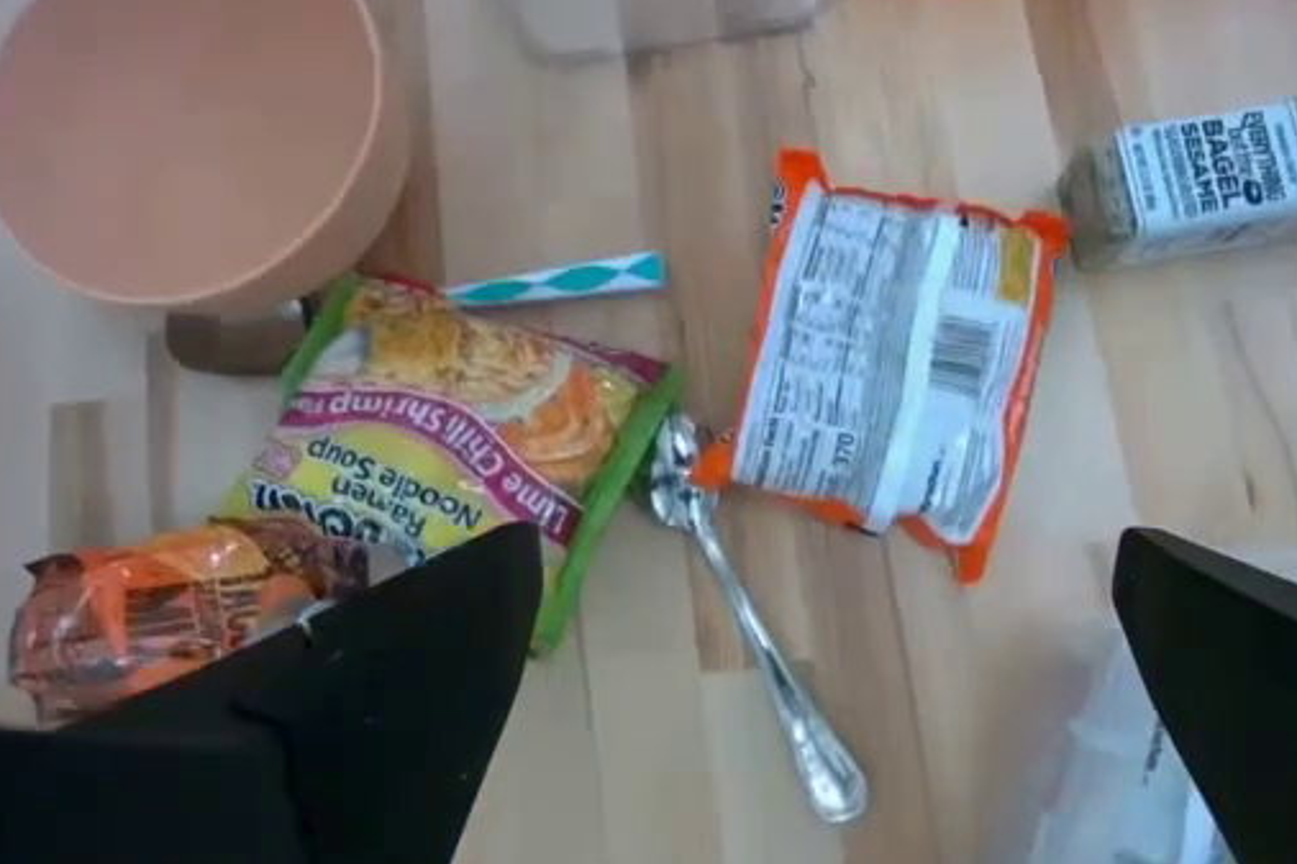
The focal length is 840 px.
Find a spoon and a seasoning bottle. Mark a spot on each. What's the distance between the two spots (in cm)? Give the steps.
Spoon: pixel (754, 621), depth ≈ 32.1 cm
Seasoning bottle: pixel (1229, 180), depth ≈ 29.5 cm
Gap in the image plane ≈ 23.5 cm
Depth gap = 32.1 − 29.5 = 2.6 cm
Total distance = √(gap in the image plane² + depth gap²) = √(23.5² + 2.6²) = 23.6 cm
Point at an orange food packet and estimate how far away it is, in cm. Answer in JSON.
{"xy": [883, 360], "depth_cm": 30.1}
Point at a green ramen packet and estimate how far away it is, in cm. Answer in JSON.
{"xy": [447, 452], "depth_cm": 29.4}
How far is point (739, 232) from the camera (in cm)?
34.9
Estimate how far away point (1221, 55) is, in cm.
35.0
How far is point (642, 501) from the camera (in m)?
0.33
